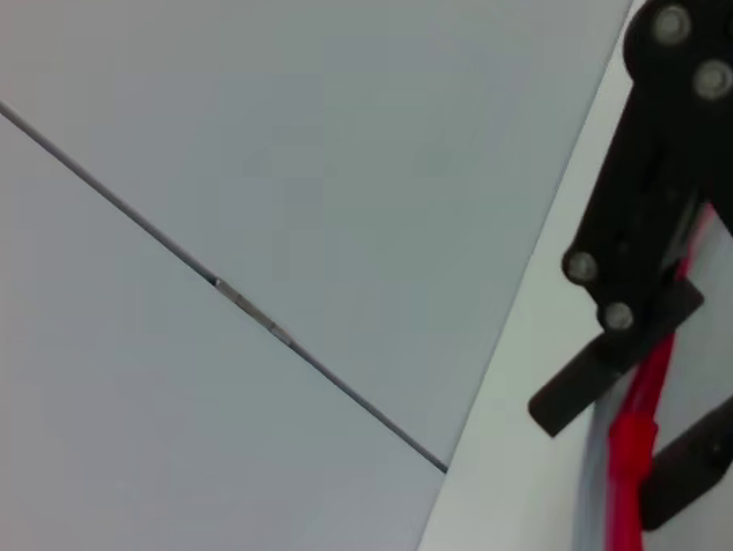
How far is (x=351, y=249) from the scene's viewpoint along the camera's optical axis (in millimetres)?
453

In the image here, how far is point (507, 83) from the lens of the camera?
1.751 feet

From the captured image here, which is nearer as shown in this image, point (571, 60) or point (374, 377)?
point (374, 377)

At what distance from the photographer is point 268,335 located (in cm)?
41.8

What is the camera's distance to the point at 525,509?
45.6 centimetres

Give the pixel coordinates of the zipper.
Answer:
(631, 550)

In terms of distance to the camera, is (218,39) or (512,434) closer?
(218,39)

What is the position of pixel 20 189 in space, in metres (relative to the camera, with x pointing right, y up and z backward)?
(-0.121, 0.030, -0.341)

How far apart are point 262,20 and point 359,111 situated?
2.60 inches

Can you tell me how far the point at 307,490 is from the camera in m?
0.434

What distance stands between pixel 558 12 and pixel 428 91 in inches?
4.90

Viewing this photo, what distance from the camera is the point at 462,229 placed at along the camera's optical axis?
50.9 cm

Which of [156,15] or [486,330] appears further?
[486,330]

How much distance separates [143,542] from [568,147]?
13.09 inches

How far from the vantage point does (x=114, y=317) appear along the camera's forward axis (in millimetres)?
367

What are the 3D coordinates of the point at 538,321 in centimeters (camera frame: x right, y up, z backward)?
(8.9, -2.4, -52.0)

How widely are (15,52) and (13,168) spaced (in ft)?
0.132

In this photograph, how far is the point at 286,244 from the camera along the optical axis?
426 millimetres
